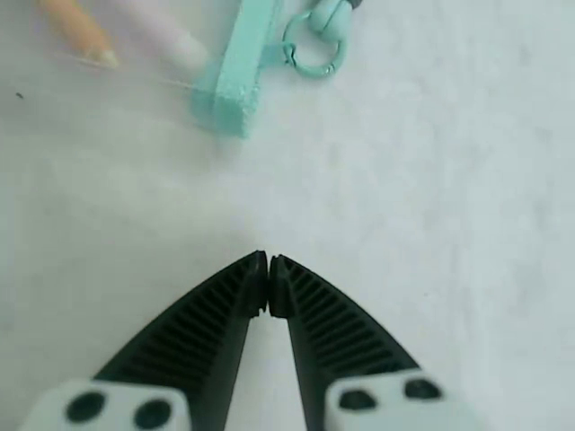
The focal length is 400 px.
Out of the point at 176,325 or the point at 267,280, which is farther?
the point at 267,280

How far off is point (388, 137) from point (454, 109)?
34mm

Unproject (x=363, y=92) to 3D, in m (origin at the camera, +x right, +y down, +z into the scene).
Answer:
(0.030, -0.055, 0.182)

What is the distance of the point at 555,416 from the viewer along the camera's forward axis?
17.1 cm

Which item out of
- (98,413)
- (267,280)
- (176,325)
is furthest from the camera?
(267,280)

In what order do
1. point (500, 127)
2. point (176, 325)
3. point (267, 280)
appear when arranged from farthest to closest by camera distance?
point (500, 127) → point (267, 280) → point (176, 325)

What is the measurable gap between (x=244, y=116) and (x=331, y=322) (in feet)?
0.312

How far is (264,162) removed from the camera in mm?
173

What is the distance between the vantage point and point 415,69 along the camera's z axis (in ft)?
0.610

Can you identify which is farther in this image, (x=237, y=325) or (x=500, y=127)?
(x=500, y=127)

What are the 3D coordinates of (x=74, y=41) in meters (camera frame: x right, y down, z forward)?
(-0.092, -0.072, 0.168)

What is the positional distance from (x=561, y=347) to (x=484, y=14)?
15.5 cm

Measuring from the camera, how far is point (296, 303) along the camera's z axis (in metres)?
0.112

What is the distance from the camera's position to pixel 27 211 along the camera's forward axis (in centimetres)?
16.1

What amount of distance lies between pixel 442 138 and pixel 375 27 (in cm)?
6.0

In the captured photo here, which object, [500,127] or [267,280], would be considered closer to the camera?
[267,280]

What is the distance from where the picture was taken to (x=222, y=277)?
0.123 metres

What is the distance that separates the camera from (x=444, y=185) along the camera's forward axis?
18.1cm

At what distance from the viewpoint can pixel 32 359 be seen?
0.504 ft

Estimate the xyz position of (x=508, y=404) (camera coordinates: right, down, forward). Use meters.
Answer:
(0.089, 0.079, 0.169)

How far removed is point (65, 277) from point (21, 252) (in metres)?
0.019

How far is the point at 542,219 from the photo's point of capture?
0.184 m

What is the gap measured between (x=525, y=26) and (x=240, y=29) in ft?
0.441
